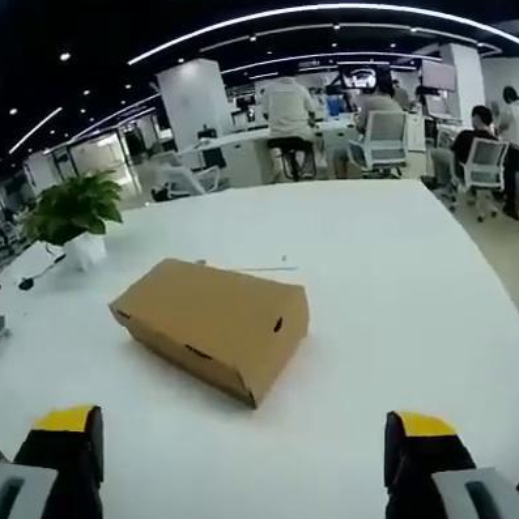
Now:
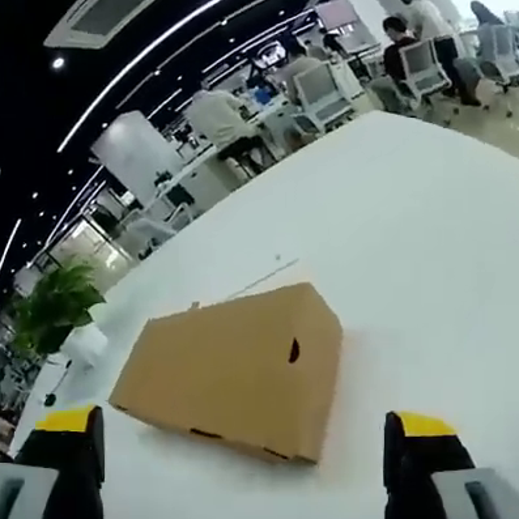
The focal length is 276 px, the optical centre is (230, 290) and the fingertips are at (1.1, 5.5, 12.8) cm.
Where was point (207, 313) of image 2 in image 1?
[216, 274]
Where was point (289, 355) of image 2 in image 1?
[274, 326]
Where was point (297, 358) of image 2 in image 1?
[278, 330]
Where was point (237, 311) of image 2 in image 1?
[241, 283]
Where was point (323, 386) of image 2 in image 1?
[286, 359]
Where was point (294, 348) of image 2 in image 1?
[279, 323]
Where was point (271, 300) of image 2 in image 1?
[271, 286]
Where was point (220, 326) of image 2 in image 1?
[225, 287]
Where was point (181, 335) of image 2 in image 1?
[190, 280]
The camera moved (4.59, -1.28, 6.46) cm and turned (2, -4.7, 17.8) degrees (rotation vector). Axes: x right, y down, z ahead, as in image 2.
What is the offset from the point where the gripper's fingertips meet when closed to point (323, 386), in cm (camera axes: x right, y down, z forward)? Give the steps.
In image 1: (286, 359)
Lens distortion: too large to triangulate
Estimated depth ≈ 25.5 cm
Right of the camera ≈ 9.4 cm
Down from the camera ≈ 9.6 cm
From the fingertips = (right, down, depth) - fingertips = (9.4, 9.6, 25.5) - (1.1, 5.5, 12.8) = (8.3, 4.1, 12.7) cm
Is that point where the fingertips would close? no
